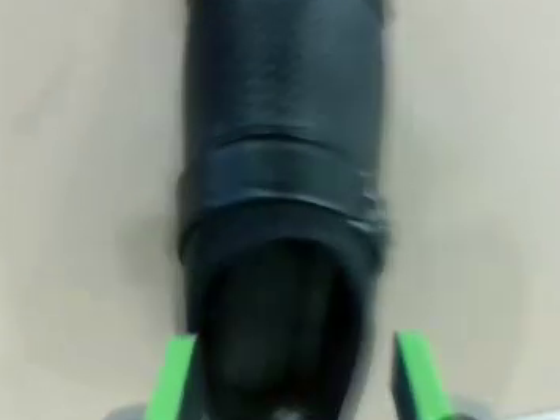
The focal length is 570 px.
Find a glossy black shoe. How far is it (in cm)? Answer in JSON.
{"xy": [282, 221], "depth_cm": 17.8}
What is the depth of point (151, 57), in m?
0.25
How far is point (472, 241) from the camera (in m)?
0.29
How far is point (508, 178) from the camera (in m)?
0.29
